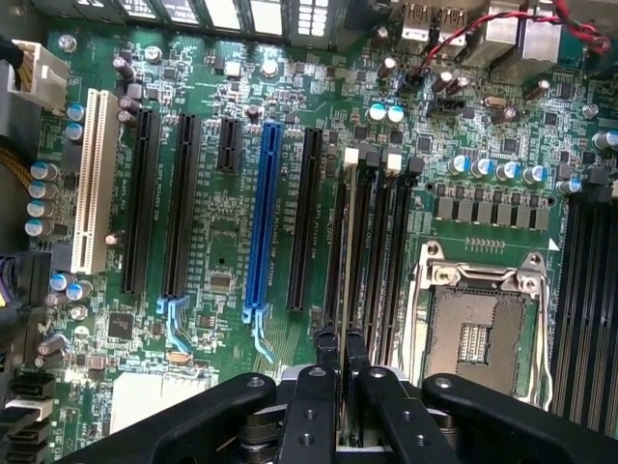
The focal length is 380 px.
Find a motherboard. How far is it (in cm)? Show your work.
Pixel: (254, 195)
Opposite edges: (32, 238), (562, 250)
Size in the image = sqrt((562 - 32)**2 + (250 - 238)**2) = 530 px
True size ~ 27.3 cm
Distance from the camera = focal length * true size / size in the image = 380 * 27.3 / 530 = 19.6 cm
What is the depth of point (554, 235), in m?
0.20
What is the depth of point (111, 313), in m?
0.19
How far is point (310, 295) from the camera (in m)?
0.20
